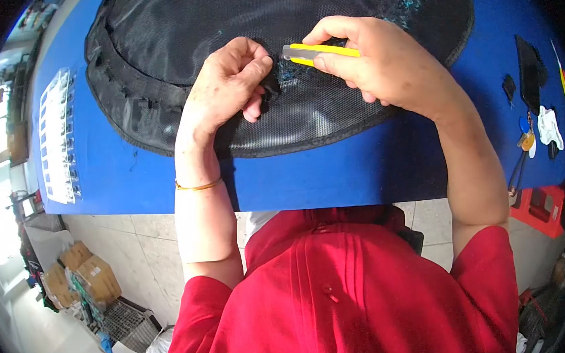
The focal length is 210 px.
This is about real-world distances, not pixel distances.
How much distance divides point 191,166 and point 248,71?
0.124m

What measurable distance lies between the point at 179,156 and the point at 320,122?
0.571ft

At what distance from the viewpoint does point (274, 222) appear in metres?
0.409

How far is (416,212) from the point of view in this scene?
919 mm

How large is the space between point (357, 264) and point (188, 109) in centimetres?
23.9

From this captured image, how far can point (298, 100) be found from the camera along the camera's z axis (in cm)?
24.5

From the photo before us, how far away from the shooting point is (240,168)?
0.937 feet

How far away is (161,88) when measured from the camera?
270 millimetres

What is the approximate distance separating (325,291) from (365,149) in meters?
0.174

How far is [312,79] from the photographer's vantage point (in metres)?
0.233

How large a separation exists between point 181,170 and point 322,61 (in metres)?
0.199

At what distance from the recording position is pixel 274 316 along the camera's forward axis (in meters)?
0.157

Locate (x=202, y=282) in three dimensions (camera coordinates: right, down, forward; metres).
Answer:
(-0.115, 0.149, 0.248)

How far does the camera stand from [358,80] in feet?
0.494

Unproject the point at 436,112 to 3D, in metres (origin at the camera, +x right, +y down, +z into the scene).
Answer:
(0.118, -0.052, 0.120)

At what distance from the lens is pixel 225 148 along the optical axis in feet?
0.910

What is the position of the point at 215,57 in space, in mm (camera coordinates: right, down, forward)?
(-70, -127, 183)

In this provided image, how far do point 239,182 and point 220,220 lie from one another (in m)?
0.061
